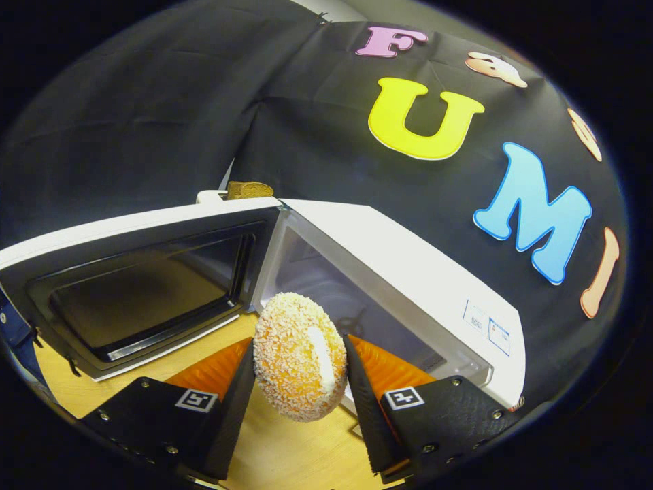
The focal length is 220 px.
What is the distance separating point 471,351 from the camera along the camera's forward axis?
0.142m

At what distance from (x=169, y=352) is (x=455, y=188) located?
0.753m

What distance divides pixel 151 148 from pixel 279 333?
109.8 cm

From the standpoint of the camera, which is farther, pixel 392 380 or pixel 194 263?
pixel 194 263

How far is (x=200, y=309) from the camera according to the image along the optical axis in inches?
10.71

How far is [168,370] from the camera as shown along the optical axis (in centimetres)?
20.2

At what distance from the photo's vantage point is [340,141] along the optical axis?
658 millimetres

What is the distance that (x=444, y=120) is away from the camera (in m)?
0.489

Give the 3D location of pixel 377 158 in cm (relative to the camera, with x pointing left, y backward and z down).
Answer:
(-16.6, -61.9, -30.1)

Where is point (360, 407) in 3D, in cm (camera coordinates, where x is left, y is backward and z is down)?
(-2.0, -7.8, 8.9)

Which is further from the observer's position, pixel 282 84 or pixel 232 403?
pixel 282 84

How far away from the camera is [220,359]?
0.312 feet

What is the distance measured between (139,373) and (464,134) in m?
0.929

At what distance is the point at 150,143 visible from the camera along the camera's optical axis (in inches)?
25.58

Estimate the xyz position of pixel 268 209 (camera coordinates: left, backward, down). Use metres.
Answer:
(0.072, -0.262, -0.050)

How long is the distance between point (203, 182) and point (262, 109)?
458 mm

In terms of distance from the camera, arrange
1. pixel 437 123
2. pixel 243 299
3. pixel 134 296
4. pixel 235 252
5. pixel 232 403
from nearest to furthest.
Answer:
pixel 232 403 → pixel 134 296 → pixel 235 252 → pixel 243 299 → pixel 437 123

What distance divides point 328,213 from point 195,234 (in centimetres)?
19.3

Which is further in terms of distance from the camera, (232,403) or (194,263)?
(194,263)

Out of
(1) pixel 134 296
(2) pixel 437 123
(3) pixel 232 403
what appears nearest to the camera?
(3) pixel 232 403

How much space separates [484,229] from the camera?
0.486 metres

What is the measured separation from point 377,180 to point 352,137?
18.8 cm

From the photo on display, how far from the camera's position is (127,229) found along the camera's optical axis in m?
0.112
